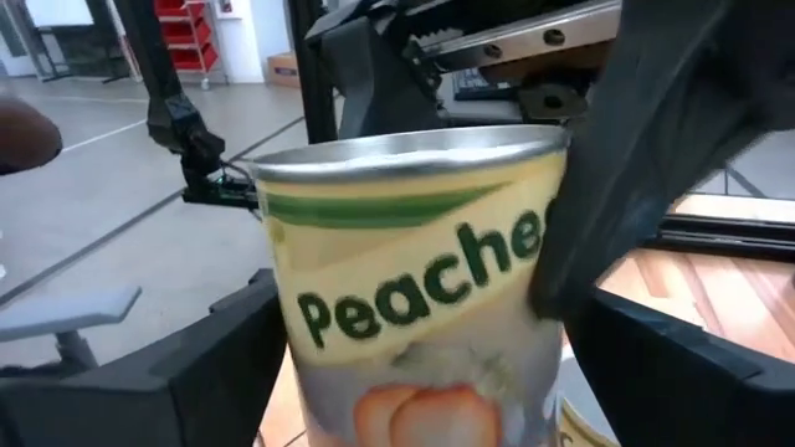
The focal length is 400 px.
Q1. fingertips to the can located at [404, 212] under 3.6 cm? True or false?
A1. False

